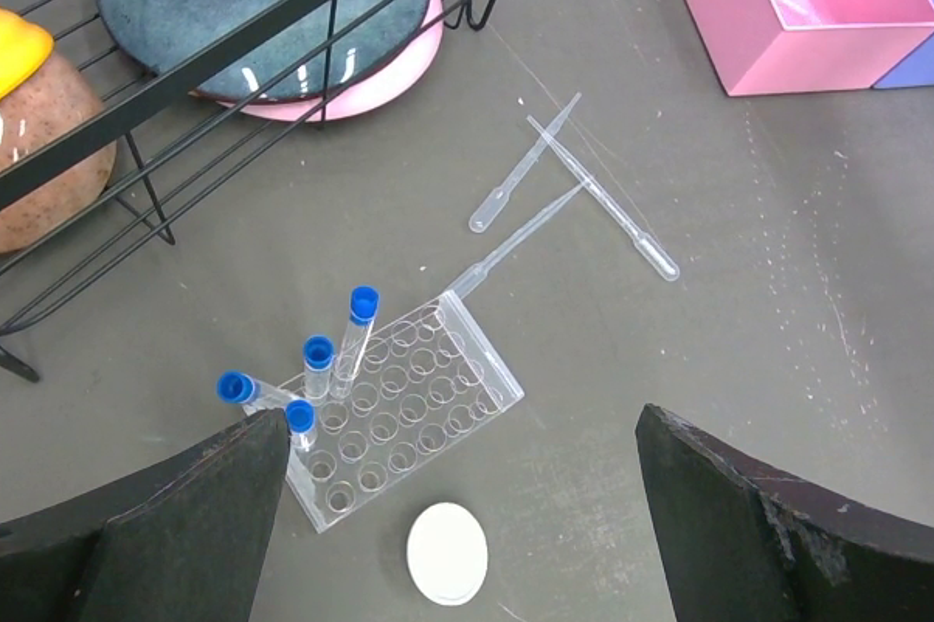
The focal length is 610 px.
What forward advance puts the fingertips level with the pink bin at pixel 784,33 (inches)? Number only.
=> 14.4
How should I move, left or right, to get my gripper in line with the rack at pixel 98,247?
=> left
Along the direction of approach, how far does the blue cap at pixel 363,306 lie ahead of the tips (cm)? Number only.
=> 12.0
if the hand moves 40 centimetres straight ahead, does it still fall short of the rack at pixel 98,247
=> no
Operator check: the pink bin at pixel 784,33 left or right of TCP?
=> right
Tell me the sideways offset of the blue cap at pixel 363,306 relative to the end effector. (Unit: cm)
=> 4.7 left
